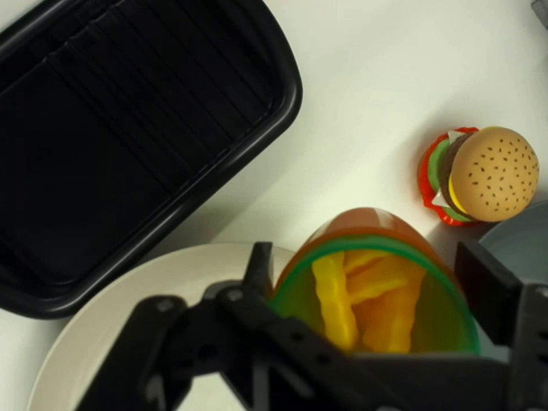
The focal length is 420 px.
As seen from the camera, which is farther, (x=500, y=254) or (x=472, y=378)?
(x=500, y=254)

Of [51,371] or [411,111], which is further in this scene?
[411,111]

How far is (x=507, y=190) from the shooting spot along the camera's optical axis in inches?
11.19

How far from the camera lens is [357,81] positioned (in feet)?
1.048

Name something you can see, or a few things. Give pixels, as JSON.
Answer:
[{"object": "cup", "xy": [366, 222]}]

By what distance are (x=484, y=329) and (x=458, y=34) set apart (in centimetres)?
27.3

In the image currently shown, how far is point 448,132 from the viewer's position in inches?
12.31

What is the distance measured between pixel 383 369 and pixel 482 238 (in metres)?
0.279

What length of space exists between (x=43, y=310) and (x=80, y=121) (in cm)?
12.3

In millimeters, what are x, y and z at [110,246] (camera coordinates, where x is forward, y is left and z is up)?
(290, 112, -28)

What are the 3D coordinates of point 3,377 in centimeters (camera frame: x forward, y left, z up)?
(28.3, 18.1, -11.5)

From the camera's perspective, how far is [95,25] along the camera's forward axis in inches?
10.92

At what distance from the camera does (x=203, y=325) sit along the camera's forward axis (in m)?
0.114

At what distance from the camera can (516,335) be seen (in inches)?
3.66

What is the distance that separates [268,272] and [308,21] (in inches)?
9.26

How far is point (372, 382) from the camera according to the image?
0.077 meters

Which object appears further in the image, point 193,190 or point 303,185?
point 303,185

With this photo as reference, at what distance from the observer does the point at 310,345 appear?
90mm
